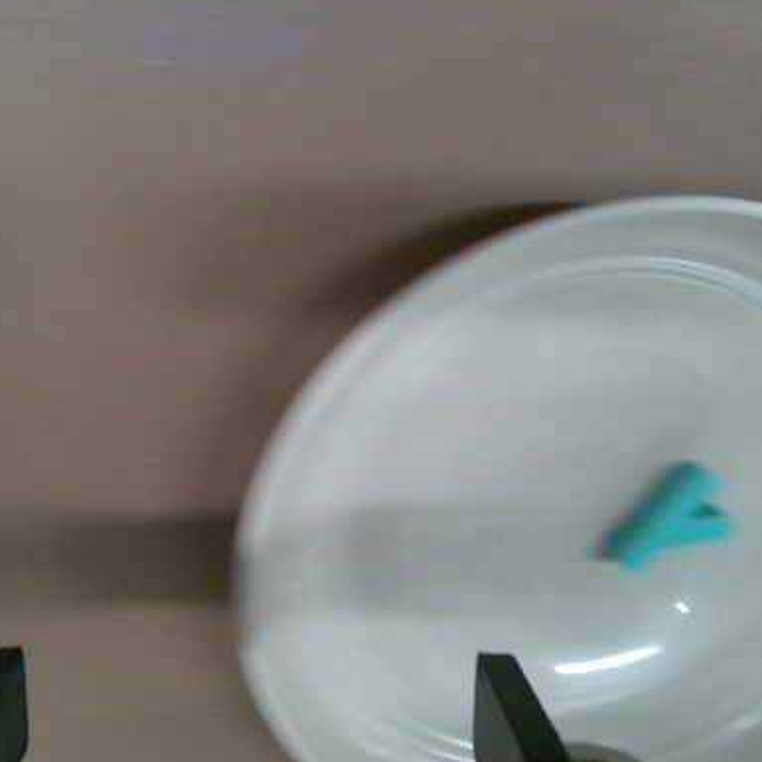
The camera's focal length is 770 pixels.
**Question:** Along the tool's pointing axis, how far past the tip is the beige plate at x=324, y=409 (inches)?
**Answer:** 0.9 inches

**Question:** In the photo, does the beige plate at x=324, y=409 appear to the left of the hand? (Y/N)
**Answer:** N

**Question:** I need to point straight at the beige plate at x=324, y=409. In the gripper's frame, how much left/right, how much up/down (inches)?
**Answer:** 0.6 inches right, 2.1 inches up

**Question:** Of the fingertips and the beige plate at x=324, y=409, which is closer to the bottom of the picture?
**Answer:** the fingertips

